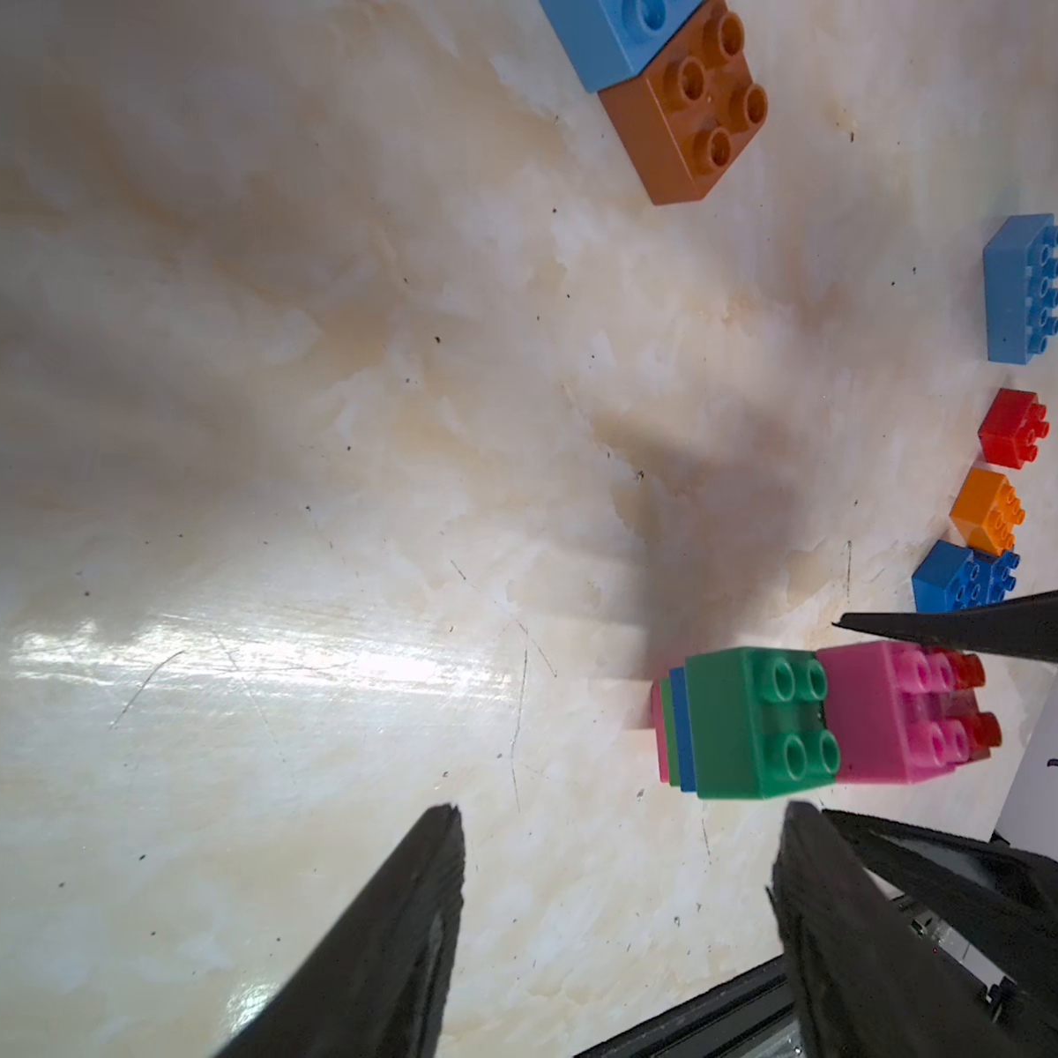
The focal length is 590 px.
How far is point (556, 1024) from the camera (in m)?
0.241
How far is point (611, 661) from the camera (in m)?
0.205
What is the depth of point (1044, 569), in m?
0.509
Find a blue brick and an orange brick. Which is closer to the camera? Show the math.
Blue brick: at (1022, 266), depth ≈ 28.6 cm
Orange brick: at (687, 115), depth ≈ 14.3 cm
Compare the depths: 14.3 < 28.6
Closer to the camera: orange brick
